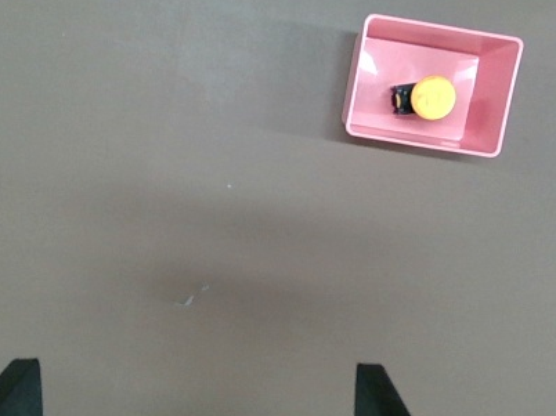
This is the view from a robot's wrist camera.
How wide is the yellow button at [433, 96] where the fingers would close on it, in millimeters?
approximately 38 mm

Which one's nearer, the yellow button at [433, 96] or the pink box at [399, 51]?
the yellow button

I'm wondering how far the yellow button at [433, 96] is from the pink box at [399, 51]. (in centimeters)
approximately 9.9 cm

